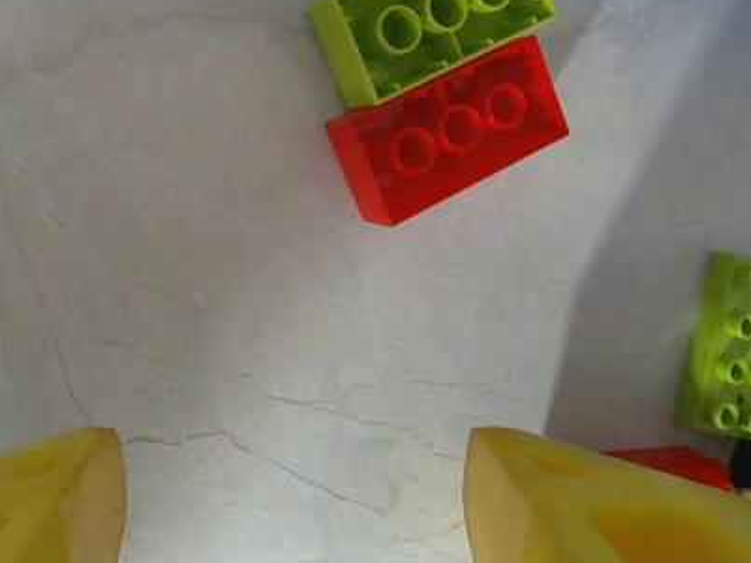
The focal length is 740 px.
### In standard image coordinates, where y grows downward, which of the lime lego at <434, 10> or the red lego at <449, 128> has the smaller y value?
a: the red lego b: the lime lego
b

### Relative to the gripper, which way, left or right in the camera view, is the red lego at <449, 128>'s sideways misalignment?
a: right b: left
a

